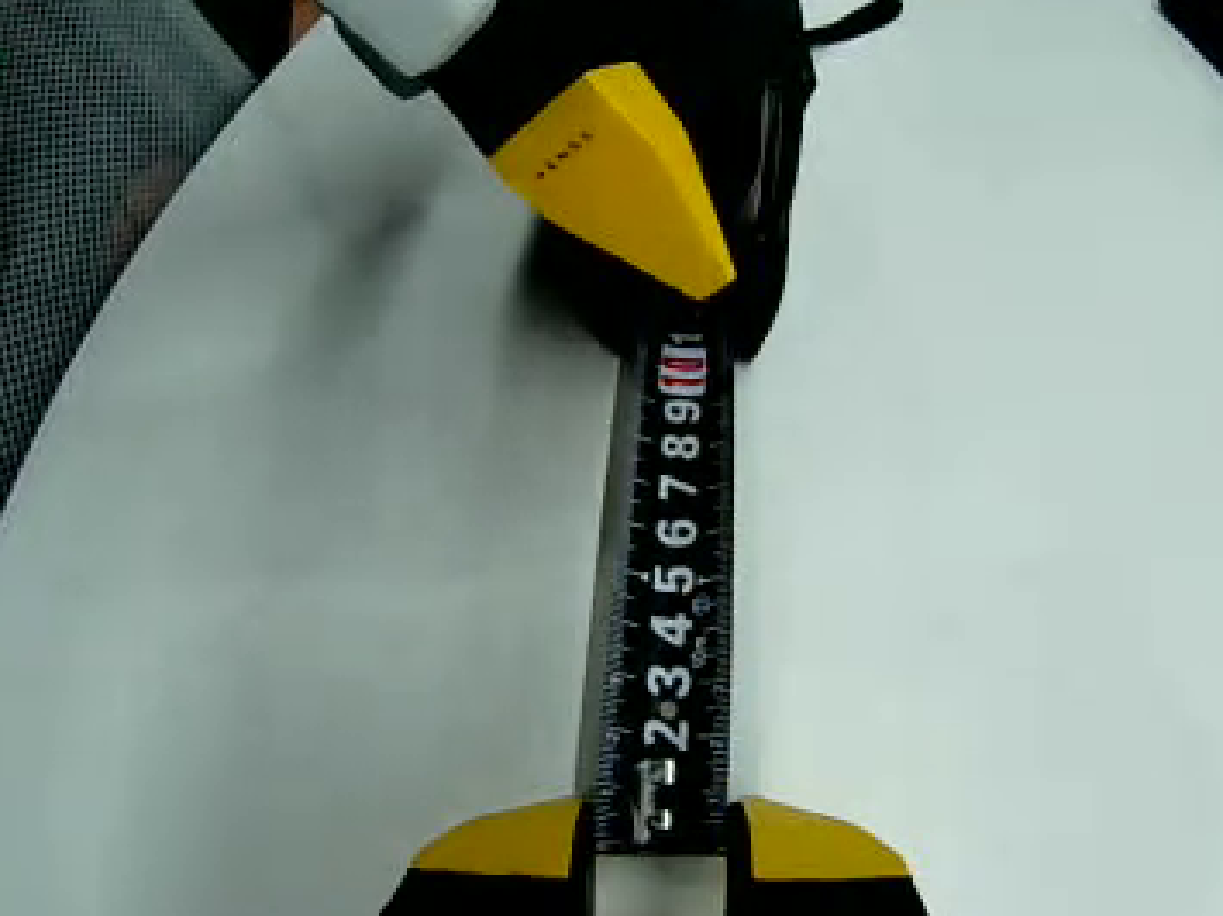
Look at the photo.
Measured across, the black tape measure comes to 21 millimetres.
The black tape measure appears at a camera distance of 118 millimetres.
